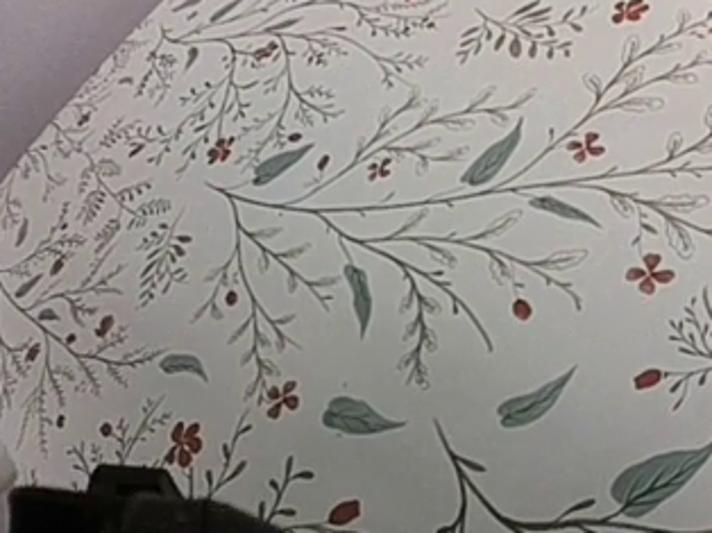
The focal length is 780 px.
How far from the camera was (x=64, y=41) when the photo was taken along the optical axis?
0.581m

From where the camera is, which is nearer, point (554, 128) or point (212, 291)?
point (554, 128)

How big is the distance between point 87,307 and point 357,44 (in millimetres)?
187

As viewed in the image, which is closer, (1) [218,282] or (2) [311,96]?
(1) [218,282]

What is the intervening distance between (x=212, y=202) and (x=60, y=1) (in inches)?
12.64

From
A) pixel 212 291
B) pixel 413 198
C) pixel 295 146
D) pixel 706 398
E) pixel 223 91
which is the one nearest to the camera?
pixel 706 398

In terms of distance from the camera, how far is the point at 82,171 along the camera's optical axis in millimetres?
467

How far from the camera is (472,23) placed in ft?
1.133

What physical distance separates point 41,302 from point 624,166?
0.308m

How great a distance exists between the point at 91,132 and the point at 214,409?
0.920 feet

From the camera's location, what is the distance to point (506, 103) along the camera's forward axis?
0.302m

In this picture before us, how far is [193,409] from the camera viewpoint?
0.292 m

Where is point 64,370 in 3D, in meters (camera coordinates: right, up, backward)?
(-0.142, -0.047, -0.355)

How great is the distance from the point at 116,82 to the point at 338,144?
0.834 feet

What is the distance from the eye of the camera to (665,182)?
24.1 centimetres

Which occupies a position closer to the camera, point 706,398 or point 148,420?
point 706,398

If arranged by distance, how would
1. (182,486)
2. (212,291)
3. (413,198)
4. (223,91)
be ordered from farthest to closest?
(223,91) > (212,291) > (413,198) > (182,486)

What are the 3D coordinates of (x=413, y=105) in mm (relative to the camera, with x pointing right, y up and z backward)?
(24, 70, -330)

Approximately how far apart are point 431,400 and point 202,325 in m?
0.119

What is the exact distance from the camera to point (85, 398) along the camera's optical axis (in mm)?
334

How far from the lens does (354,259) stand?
0.293m

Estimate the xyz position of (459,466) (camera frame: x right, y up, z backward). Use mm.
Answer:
(30, -58, -220)

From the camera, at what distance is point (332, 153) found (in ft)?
1.114
